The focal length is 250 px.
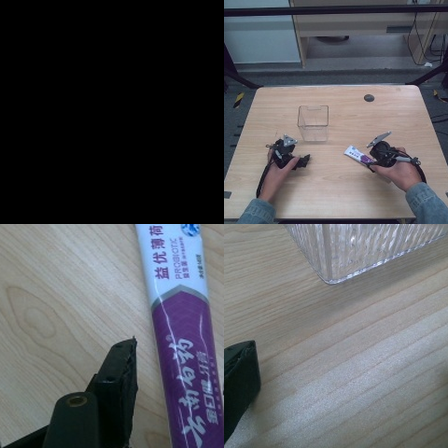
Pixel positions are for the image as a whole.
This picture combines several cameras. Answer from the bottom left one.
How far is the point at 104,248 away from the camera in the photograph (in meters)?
0.17

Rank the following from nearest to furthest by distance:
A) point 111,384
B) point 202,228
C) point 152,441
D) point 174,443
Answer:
point 111,384
point 174,443
point 152,441
point 202,228

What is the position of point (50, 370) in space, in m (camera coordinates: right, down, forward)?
(-0.036, 0.021, 0.158)

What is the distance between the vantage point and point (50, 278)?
0.17m

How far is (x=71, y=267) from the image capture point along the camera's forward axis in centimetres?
17.1

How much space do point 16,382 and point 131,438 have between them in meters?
0.08

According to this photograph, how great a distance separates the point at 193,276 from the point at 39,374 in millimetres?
109

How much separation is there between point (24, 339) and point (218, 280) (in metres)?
0.13

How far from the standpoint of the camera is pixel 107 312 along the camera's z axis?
16.0 cm

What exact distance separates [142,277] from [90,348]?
0.06 meters

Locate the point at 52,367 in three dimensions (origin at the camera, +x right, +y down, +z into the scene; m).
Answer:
(-0.035, 0.019, 0.159)

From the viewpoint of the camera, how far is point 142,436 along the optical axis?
141mm

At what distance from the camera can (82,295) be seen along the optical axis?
0.543ft

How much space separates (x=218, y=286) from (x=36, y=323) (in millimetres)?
118

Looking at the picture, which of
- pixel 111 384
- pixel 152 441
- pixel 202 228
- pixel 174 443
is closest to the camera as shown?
pixel 111 384

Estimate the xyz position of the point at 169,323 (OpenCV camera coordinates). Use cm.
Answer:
(3.1, -0.6, 13.1)

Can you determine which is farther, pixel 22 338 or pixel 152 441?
pixel 22 338

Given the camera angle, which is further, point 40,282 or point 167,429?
point 40,282

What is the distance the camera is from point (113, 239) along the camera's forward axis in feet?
0.56

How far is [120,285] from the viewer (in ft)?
0.53

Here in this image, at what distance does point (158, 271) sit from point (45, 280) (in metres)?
0.07

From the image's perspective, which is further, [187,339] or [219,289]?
[219,289]

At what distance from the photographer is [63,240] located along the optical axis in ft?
0.58
